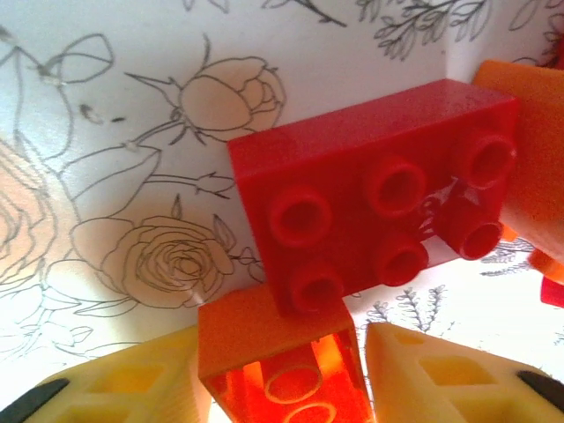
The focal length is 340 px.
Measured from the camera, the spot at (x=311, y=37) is 0.061 m away.
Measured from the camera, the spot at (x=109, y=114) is 0.060 m away.
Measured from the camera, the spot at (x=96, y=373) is 0.065 m away.
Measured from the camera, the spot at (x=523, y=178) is 0.061 m away.
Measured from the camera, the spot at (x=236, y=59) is 0.060 m away.
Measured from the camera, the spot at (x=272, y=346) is 0.066 m away.
